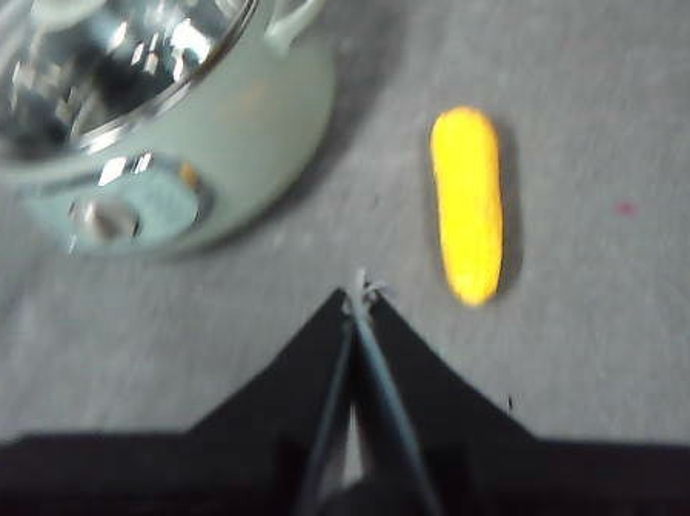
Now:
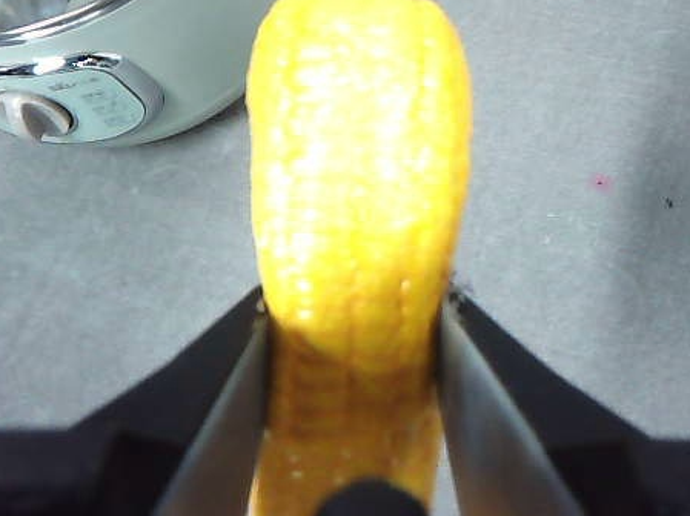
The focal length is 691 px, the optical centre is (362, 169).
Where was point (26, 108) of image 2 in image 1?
[98, 211]
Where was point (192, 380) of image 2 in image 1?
on the gripper
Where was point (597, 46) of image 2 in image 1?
[598, 97]
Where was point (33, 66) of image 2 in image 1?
[100, 172]
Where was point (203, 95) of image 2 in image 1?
[250, 191]
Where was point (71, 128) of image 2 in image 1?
[137, 228]
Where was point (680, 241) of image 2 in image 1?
out of view
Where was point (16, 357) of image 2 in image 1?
hidden
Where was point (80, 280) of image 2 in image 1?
[152, 379]
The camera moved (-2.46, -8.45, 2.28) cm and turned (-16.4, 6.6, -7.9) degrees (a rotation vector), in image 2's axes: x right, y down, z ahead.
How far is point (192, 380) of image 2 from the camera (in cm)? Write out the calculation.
In image 1: it moves with the camera, so can't triangulate
Depth: about 9.2 cm
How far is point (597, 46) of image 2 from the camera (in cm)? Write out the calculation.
In image 1: (598, 97)
Lens distortion: small
With the camera's turn undone = (598, 97) rotated by (16.4, -6.6, 7.9) degrees = (546, -78)
Parallax in y = -78 - 46 = -124 px
Pixels from centre = -78 - 169 = -247 px
Depth = (focal length * move down - pixels from centre * move ahead) / parallax = (691 * (-8.45) - (-247) * 2.28) / (-124) = (-5838.95 - (-563.16)) / (-124) = -5275.79 / (-124) = 42.5 cm
